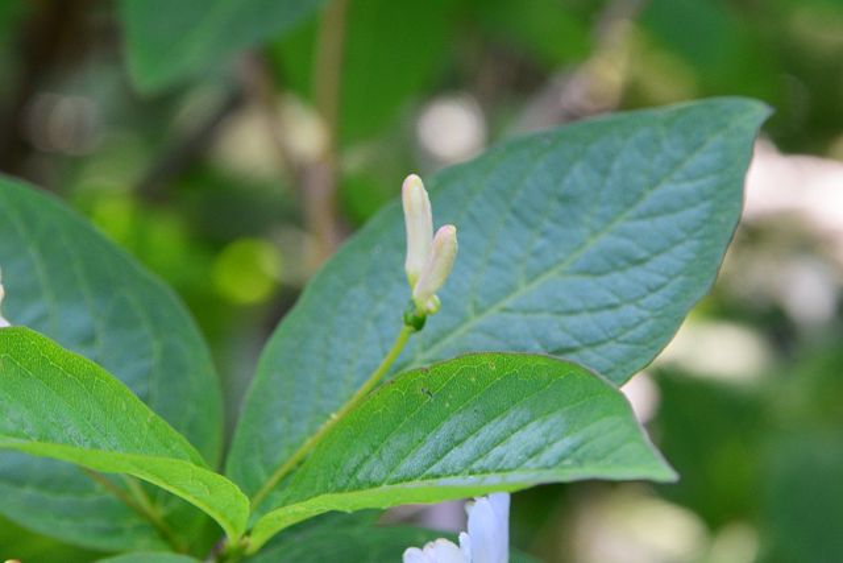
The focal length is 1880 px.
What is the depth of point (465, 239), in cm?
19.6
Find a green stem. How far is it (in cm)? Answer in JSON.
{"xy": [335, 417], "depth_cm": 18.2}
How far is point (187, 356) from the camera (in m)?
0.20
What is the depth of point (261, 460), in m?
0.19
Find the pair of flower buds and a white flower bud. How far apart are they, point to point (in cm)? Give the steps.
Pair of flower buds: pixel (426, 249), depth ≈ 18.0 cm
White flower bud: pixel (416, 226), depth ≈ 17.8 cm
Gap across the image ≈ 0.2 cm
Depth gap = 18.0 − 17.8 = 0.2 cm
Total distance = √(gap across the image² + depth gap²) = √(0.2² + 0.2²) = 0.3 cm
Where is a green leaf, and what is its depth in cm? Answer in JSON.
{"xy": [520, 265], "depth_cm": 19.2}
